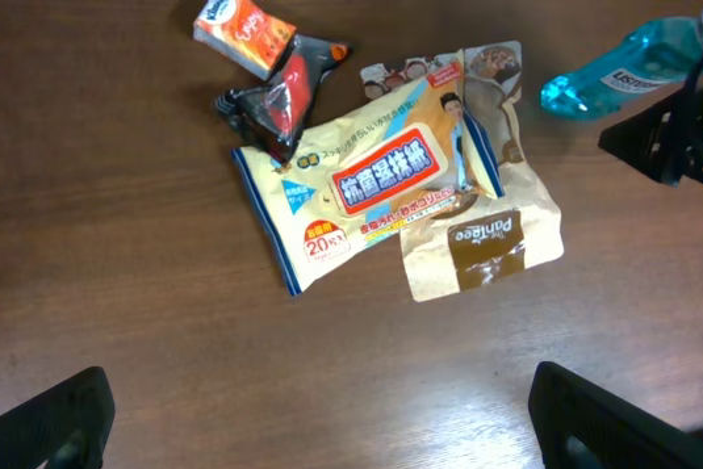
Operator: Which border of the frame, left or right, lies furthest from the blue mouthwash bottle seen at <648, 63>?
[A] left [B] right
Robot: A
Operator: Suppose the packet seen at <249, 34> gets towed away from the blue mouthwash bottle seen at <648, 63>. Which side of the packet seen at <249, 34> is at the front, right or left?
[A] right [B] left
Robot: B
